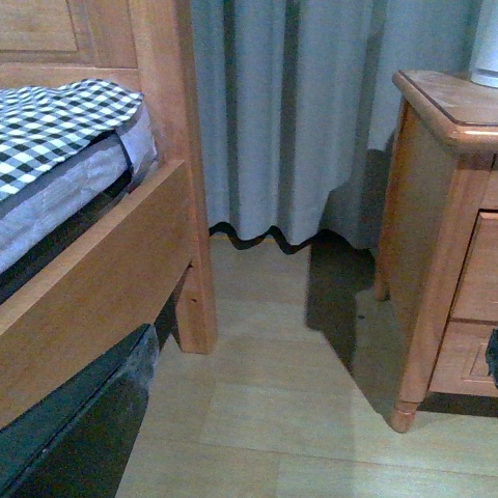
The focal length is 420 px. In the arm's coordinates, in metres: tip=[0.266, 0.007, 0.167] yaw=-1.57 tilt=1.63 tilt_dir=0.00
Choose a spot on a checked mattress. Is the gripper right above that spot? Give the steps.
Checked mattress: pixel (25, 125)
Going straight down, the gripper lands: below the image
Error right in the image ≈ -0.240 m
Error up in the image ≈ 0.298 m
Image right, in the arm's axes = (cos(yaw), sin(yaw)) = (cos(-1.57), sin(-1.57)) = (0.001, -1.000)
Image up, in the arm's axes = (-sin(yaw), cos(yaw)) = (1.000, 0.001)
Move = error right × image right + error up × image up = -0.240 × (0.001, -1.000) + 0.298 × (1.000, 0.001) = (0.298, 0.240) m
New position = tip + move = (0.266, 0.007) + (0.298, 0.240) = (0.564, 0.247) m
Distance to move = √(0.298² + 0.240²) = 0.383 m
Lined up (within 0.02 m)? 0.383 ≥ 0.02, so no
